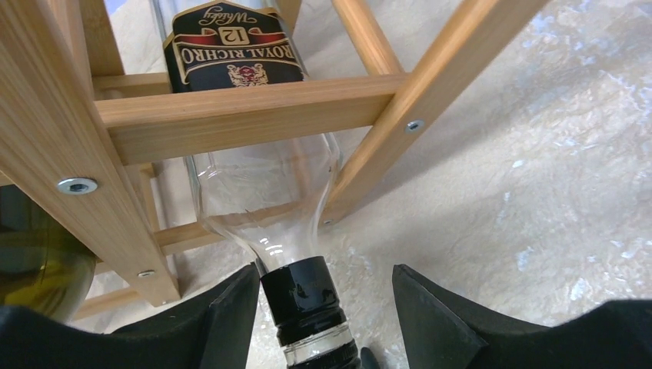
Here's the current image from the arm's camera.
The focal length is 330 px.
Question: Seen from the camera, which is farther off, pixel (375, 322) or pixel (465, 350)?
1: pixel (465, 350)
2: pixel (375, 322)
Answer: 2

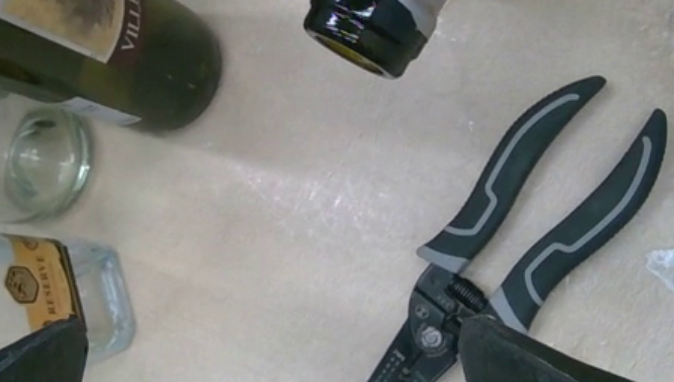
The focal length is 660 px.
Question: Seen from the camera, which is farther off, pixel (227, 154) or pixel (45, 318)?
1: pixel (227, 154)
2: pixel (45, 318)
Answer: 1

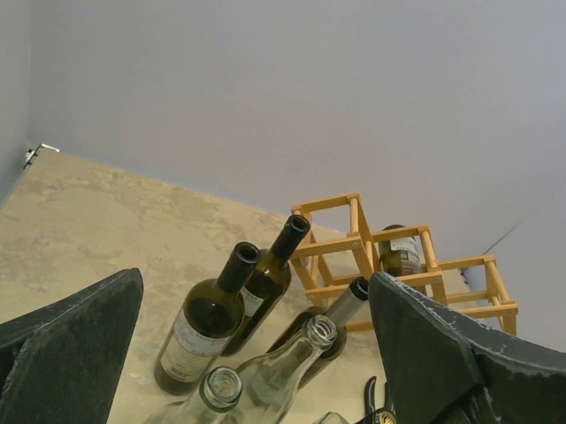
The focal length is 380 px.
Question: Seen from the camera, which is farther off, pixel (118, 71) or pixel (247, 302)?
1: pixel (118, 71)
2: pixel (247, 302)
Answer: 1

